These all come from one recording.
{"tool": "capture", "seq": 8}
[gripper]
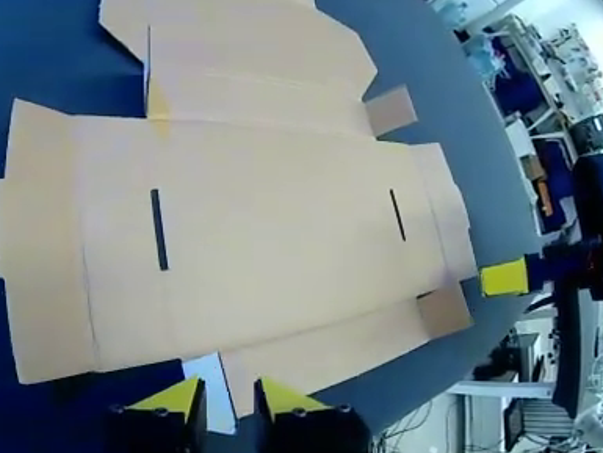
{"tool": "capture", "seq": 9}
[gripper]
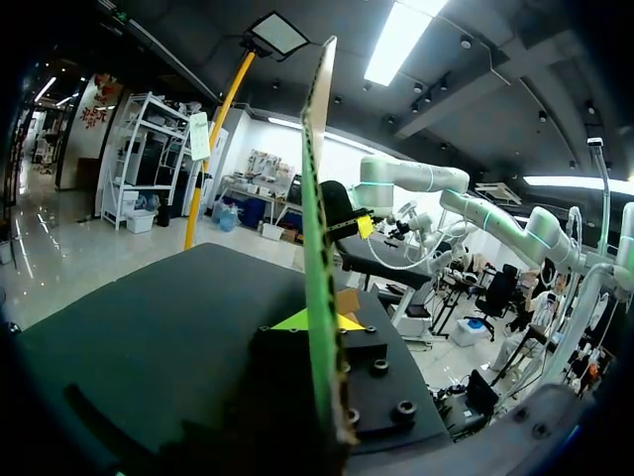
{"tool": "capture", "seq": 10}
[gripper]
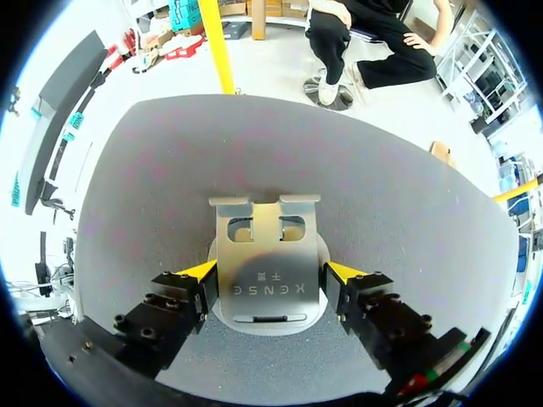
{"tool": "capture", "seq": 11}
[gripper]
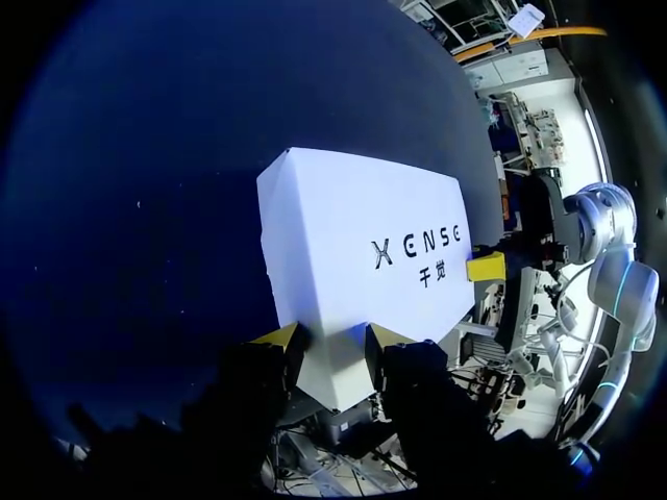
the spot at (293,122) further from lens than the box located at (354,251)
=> yes
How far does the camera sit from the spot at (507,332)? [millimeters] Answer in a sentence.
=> The camera is 929 millimetres from the spot at (507,332).
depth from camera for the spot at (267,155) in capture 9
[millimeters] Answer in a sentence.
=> I'd estimate 4758 millimetres.
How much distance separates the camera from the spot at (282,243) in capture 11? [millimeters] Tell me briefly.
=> 108 millimetres, roughly.
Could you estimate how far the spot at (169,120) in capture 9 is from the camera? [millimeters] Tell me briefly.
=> 2327 millimetres, roughly.
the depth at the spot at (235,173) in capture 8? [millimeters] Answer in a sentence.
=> The spot at (235,173) in capture 8 sits about 195 millimetres away.
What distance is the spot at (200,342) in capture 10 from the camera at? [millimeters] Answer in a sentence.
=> Its depth is about 95 millimetres.
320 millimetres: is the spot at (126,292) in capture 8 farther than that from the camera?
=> no
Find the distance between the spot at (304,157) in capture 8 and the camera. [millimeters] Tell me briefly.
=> Approximately 229 millimetres.
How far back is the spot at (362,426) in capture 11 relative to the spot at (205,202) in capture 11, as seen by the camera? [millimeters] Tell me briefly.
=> Estimated 650 millimetres.
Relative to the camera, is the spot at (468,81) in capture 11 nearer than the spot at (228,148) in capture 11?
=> no
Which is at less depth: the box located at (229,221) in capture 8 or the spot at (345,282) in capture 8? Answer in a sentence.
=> The box located at (229,221) in capture 8 is nearer the lens.
